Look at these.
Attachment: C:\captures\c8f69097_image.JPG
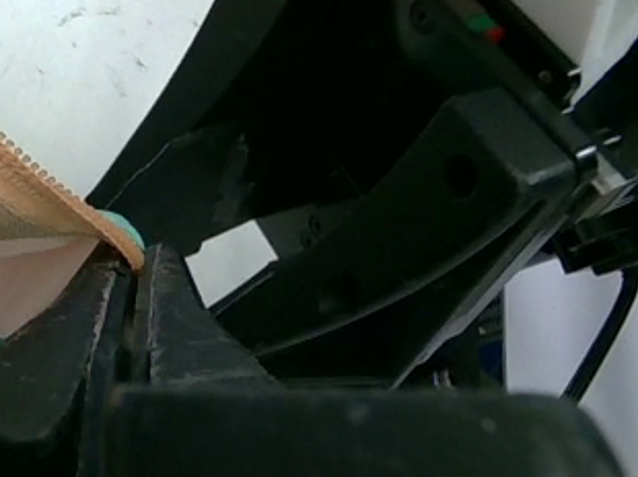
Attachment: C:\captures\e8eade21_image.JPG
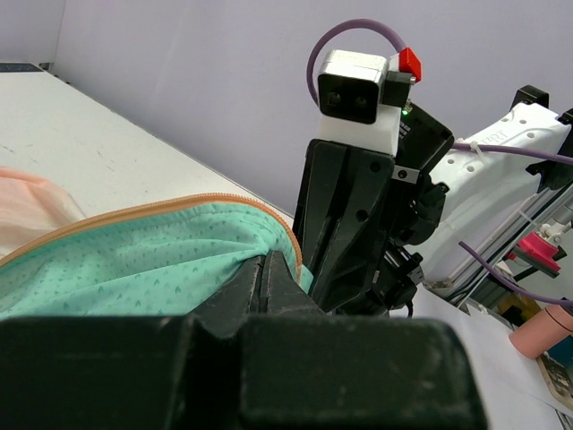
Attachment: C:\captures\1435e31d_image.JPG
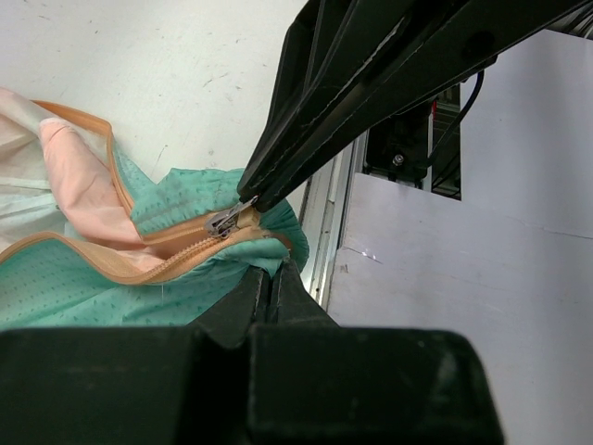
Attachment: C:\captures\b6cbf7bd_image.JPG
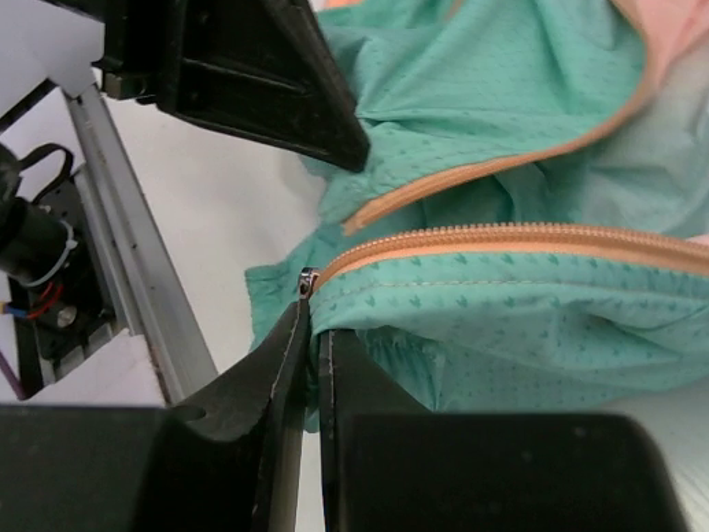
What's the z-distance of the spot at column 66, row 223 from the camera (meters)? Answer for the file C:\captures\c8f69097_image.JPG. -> 0.136 m
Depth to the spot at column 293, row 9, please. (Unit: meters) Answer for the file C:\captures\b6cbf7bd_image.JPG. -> 0.202 m
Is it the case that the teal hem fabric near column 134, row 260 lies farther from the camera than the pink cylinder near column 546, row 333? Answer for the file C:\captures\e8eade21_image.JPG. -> no
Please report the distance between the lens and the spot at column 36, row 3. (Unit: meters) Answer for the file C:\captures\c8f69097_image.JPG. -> 0.308 m
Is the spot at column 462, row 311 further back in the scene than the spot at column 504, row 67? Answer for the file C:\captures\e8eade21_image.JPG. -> yes
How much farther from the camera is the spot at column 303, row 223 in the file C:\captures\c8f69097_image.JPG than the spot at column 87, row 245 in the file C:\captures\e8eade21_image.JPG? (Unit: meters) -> 0.045 m
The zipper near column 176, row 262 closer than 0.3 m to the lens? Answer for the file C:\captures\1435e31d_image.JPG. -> yes
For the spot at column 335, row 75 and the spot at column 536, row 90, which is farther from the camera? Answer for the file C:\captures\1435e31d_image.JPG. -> the spot at column 536, row 90
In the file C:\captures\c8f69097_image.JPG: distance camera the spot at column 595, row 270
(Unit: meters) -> 0.388 m
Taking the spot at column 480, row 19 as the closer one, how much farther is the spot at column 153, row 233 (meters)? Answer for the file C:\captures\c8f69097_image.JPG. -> 0.048 m
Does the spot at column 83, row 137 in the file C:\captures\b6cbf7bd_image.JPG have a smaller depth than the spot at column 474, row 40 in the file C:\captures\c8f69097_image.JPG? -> no
